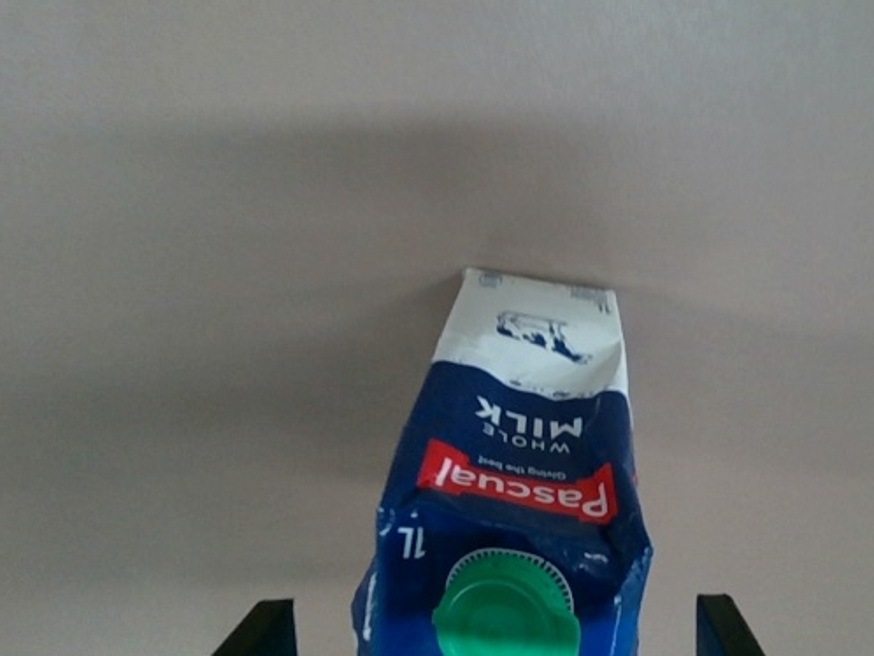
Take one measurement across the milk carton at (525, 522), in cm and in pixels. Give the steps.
Real size ≈ 6.8 cm
Opposite edges: (380, 502), (649, 540)
Size in the image = √((649 − 380)² + (540 − 502)²) = 272 px
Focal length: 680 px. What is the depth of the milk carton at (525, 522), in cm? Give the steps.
Depth = focal length × real size ÷ size in the image = 680 × 6.8 ÷ 272 = 17.0 cm
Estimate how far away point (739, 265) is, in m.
0.32
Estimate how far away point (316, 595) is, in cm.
39.5
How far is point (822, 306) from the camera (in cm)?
33.1
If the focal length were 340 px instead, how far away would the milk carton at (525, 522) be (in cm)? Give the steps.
Depth = focal length × real size ÷ size in the image = 340 × 6.8 ÷ 272 = 8.5 cm
